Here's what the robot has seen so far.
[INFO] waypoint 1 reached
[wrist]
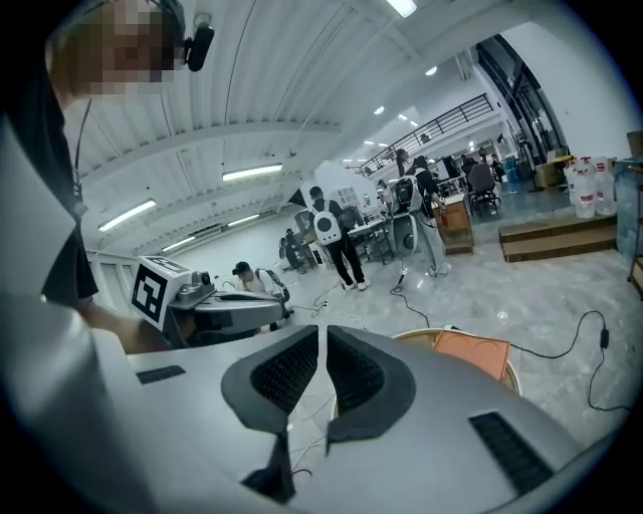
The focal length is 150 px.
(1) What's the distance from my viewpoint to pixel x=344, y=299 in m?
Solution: approximately 2.15 m
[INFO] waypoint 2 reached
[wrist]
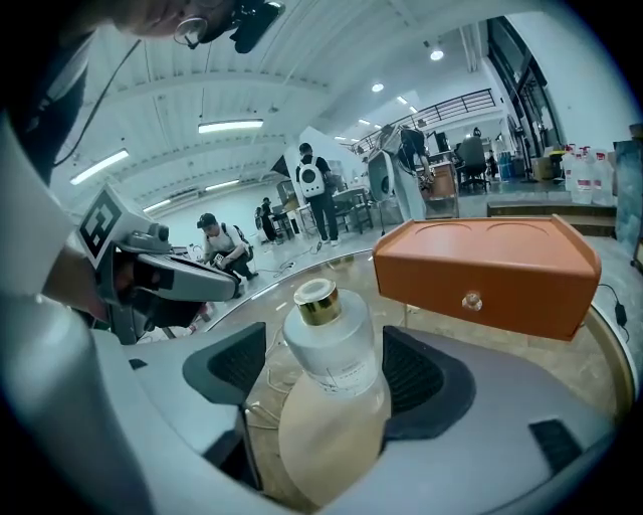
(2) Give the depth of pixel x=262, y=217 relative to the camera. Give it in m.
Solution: approximately 4.30 m
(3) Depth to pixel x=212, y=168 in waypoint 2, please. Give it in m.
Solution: approximately 3.72 m
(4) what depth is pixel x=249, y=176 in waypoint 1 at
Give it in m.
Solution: approximately 3.26 m
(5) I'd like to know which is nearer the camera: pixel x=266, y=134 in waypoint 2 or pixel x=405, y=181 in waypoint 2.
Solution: pixel x=405, y=181 in waypoint 2
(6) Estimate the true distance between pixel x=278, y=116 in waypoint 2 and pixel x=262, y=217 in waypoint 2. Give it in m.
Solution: approximately 2.71 m
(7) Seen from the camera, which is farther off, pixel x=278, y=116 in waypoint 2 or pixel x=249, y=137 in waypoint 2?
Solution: pixel x=249, y=137 in waypoint 2
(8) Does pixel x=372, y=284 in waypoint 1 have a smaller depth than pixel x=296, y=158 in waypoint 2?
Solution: yep
